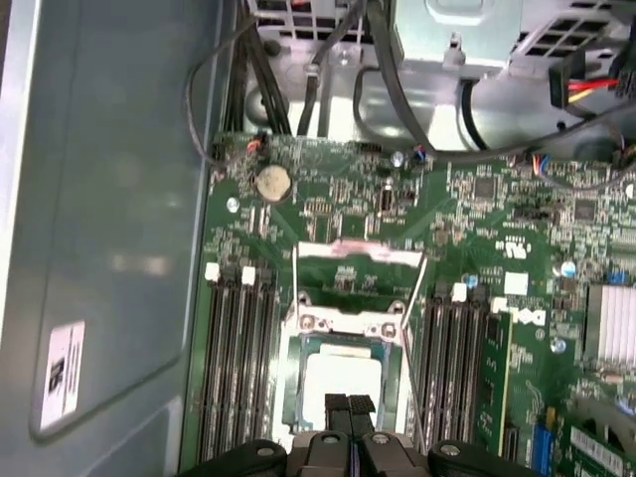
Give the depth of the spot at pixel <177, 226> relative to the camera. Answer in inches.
About 8.1 inches.

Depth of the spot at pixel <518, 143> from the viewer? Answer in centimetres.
Somewhere near 22.1 centimetres.

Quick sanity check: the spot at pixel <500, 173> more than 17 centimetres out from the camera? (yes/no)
Yes.

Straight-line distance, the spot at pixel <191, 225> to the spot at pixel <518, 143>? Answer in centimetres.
Around 19.1 centimetres.

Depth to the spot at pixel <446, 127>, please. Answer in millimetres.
I'd say 245 millimetres.

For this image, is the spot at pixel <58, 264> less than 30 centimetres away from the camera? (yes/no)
Yes.

